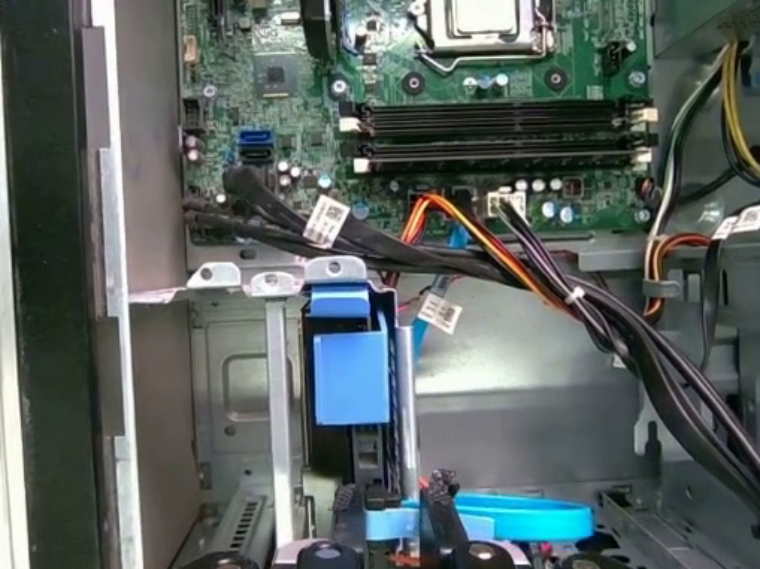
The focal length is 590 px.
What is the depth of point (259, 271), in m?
0.32
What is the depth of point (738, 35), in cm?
28.9
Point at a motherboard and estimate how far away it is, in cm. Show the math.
Location: (377, 60)
Edges: (182, 74), (648, 74)
Span in the image = 648 − 182 = 466 px
True span ≈ 24.3 cm
Depth = focal length × true span ÷ span in the image = 590 × 24.3 ÷ 466 = 30.8 cm
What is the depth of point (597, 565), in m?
0.10
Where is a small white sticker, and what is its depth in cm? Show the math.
Location: (330, 214)
Edges: (315, 243), (336, 201)
Span in the image = √((336 − 315)² + (243 − 201)²) = 47 px
True span ≈ 2.0 cm
Depth = focal length × true span ÷ span in the image = 590 × 2.0 ÷ 47 = 25.1 cm
